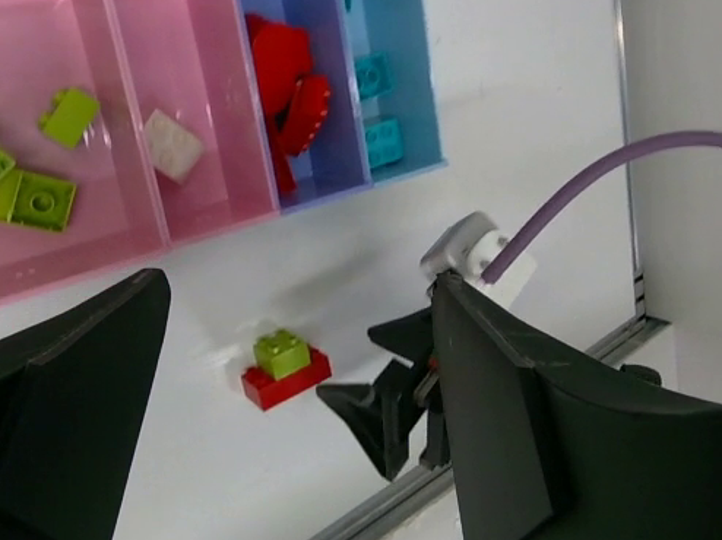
[request] In a coordinate system for this image where y increases upward, would the small yellow-green lego @ (73, 111) get a higher y value than the red lego @ (265, 390)?
A) no B) yes
[reply] B
[request] From which side of the photo should a sideways-moving cover start so that the small yellow-green lego @ (73, 111) stays visible longer than the red lego @ (265, 390), right or left?
A) right B) left
[reply] A
